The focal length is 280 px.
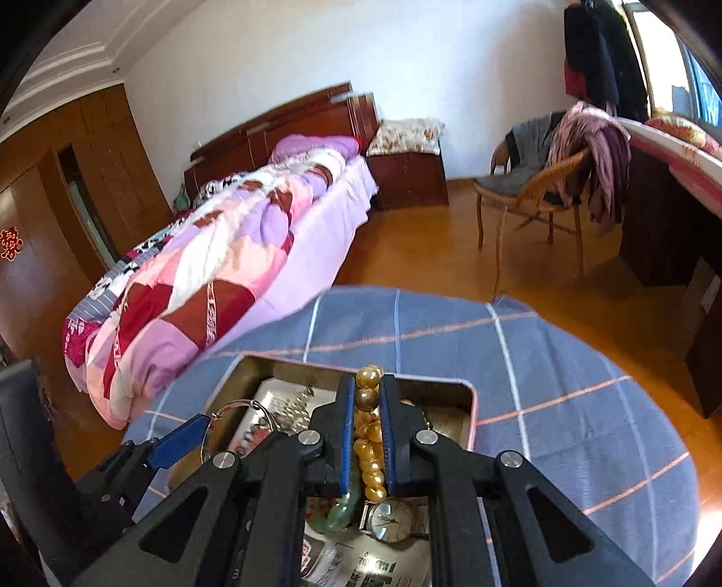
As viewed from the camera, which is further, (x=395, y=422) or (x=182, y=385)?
(x=182, y=385)

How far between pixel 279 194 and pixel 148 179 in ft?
9.477

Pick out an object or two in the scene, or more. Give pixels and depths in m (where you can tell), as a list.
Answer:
- wristwatch [390, 520]: 0.125 m
- blue cloth [540, 383]: 0.173 m
- gold bead strand [369, 444]

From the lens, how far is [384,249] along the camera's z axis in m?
1.562

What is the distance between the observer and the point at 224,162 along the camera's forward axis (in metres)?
2.036

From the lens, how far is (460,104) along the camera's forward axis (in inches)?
61.07

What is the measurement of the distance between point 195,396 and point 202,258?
0.594 m

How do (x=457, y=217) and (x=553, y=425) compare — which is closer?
(x=553, y=425)

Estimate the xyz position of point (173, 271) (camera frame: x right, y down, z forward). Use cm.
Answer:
(-58.2, -12.0, 69.4)

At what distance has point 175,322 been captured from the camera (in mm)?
497

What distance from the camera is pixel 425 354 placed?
0.225 meters

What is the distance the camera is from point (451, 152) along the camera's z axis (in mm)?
1840

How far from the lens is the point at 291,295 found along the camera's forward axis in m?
0.854

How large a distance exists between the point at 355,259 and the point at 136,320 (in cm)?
118.4

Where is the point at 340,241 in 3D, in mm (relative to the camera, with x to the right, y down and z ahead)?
(-108, -318, 1246)

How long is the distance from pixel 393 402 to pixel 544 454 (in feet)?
0.434

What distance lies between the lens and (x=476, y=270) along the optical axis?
1227 mm

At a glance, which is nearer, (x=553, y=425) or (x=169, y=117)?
(x=553, y=425)
